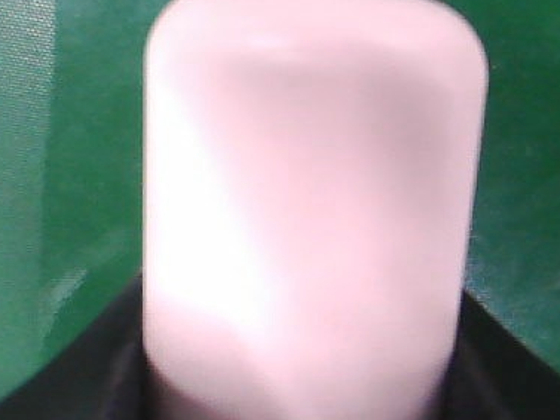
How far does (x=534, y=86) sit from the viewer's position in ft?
0.70

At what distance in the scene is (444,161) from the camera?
93 millimetres

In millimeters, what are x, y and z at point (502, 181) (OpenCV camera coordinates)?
(68, -9, 225)

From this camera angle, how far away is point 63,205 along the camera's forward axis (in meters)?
0.24

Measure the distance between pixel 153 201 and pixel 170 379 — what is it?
0.03 meters

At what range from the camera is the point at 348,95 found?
0.280ft

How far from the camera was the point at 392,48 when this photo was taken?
8.5cm

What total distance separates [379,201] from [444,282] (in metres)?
0.02

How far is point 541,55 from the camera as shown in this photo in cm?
21.0

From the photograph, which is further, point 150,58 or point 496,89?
point 496,89

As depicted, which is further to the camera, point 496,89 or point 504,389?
point 496,89

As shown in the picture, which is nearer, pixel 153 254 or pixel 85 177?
pixel 153 254

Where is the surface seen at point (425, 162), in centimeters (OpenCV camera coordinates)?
(1.8, -0.6, 9.2)

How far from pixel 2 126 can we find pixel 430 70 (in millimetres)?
176

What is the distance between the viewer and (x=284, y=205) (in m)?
0.09

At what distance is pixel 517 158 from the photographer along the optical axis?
0.728 feet

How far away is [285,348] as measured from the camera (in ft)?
0.31

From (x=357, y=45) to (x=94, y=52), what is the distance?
15.2 centimetres

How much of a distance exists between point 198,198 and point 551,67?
15.4 centimetres

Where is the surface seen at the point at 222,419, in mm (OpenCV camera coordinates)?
(-7, 26, 96)
